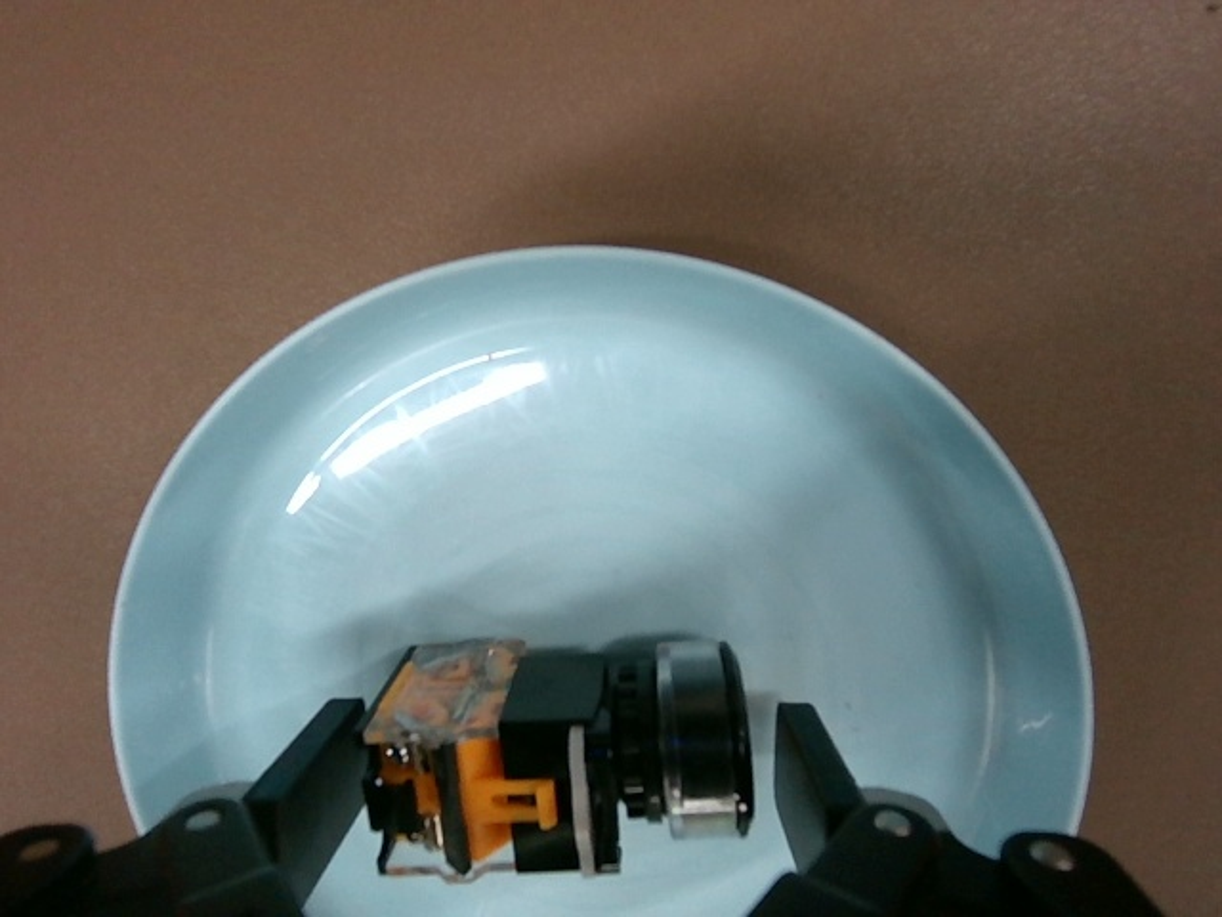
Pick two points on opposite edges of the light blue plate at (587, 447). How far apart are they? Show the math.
True size ≈ 17.0 cm
Edges: (123, 582), (1068, 582)
Apparent size = 1068 − 123 = 945 px
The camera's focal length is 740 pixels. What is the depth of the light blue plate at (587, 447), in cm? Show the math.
Depth = focal length × true size ÷ apparent size = 740 × 17.0 ÷ 945 = 13.3 cm
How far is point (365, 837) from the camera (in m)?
0.17
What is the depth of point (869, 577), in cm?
14.3
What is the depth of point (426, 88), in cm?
13.6
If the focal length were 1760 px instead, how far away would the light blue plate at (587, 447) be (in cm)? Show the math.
Depth = focal length × true size ÷ apparent size = 1760 × 17.0 ÷ 945 = 31.7 cm
